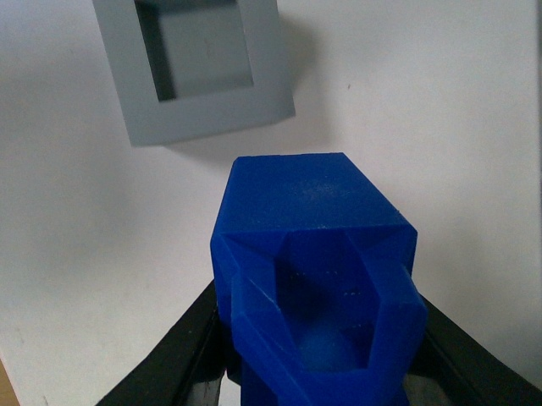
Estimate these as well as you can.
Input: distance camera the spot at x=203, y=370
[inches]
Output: 2.8in.
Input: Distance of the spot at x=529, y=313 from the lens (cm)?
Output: 34.1cm.
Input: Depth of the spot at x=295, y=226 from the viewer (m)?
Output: 0.072m.
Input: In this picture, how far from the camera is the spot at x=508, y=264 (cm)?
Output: 32.9cm.
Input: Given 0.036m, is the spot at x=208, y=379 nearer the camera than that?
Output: No.
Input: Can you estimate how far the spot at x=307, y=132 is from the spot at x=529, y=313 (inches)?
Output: 11.6in.
